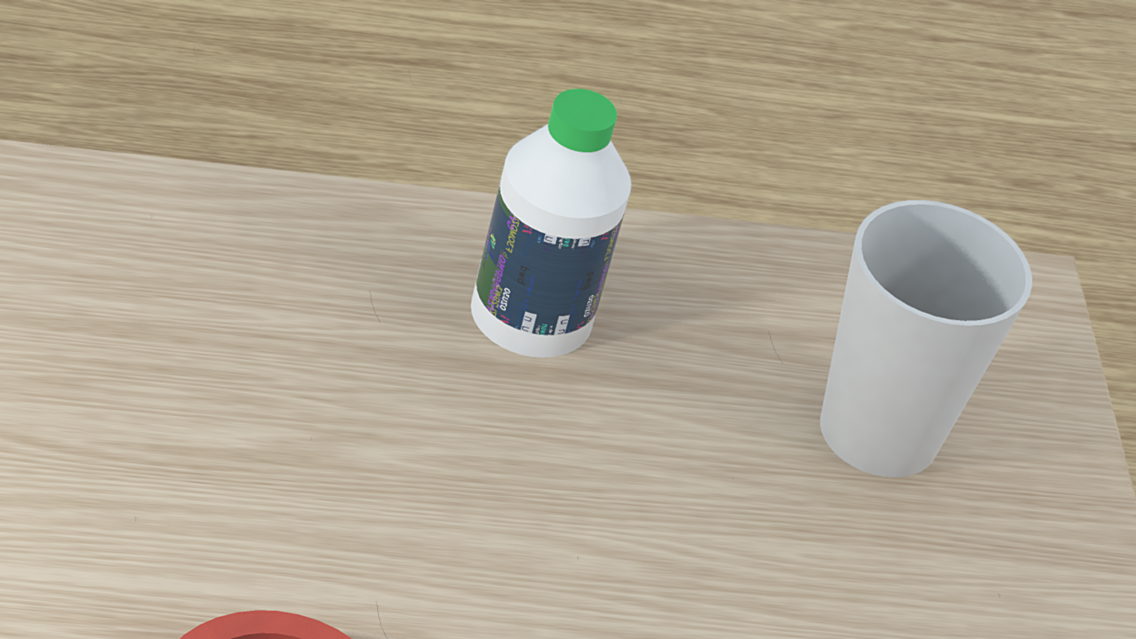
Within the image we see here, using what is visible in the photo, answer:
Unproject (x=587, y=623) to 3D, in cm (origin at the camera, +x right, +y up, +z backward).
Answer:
(0.8, -13.5, -141.1)

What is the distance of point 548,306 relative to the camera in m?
1.51

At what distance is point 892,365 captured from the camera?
1.46 m

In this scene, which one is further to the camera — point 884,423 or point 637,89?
point 637,89

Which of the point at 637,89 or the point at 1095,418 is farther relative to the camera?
the point at 637,89

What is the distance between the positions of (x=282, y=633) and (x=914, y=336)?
1.049 ft

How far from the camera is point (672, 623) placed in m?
1.42

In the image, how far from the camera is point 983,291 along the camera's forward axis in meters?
1.50

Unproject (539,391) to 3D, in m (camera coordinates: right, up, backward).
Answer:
(-0.014, -0.034, -1.512)

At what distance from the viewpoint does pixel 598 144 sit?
4.790 feet

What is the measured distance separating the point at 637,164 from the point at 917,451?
64.03 inches

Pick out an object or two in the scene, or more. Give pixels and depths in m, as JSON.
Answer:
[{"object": "cup", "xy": [910, 351], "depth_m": 1.449}]

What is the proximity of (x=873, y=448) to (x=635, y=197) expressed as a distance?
1586 mm

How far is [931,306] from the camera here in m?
1.52

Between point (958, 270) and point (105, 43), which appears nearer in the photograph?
point (958, 270)

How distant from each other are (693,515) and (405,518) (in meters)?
0.14

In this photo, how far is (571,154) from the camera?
4.798 feet

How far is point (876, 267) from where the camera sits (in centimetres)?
150.2
